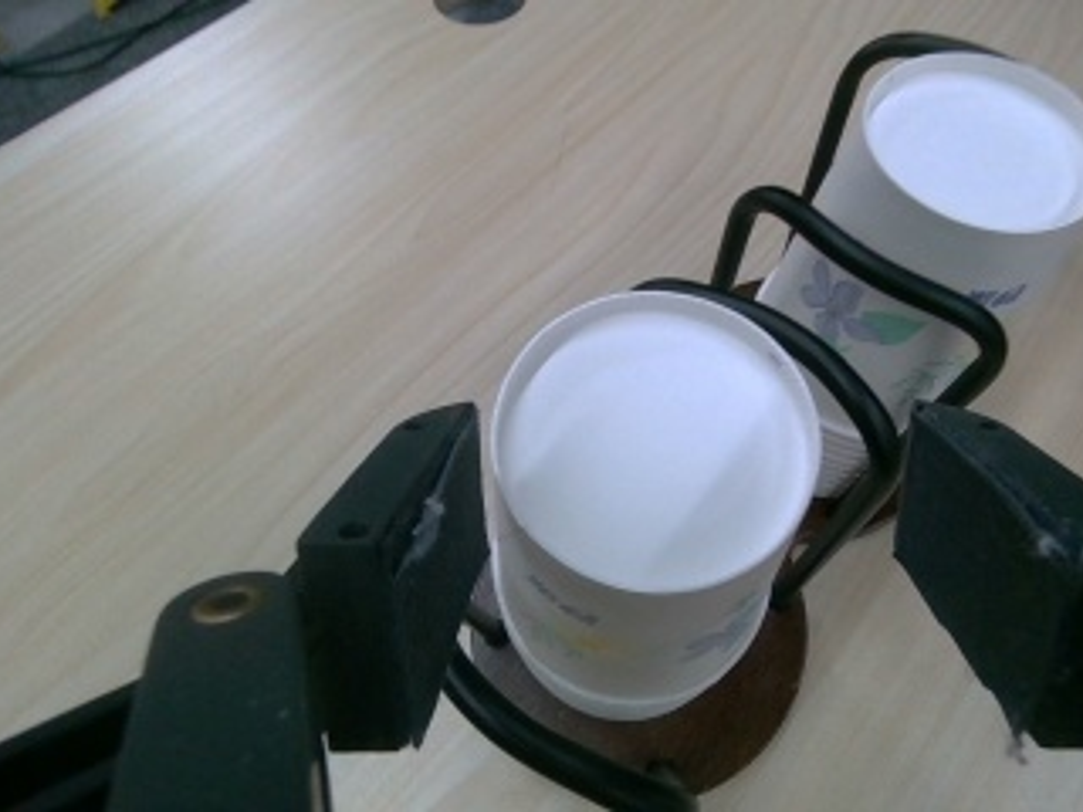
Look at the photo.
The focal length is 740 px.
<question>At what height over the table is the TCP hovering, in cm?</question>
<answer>approx. 15 cm</answer>
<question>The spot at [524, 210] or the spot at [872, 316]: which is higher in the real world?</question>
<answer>the spot at [872, 316]</answer>
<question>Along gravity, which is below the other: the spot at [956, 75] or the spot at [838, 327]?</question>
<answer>the spot at [838, 327]</answer>
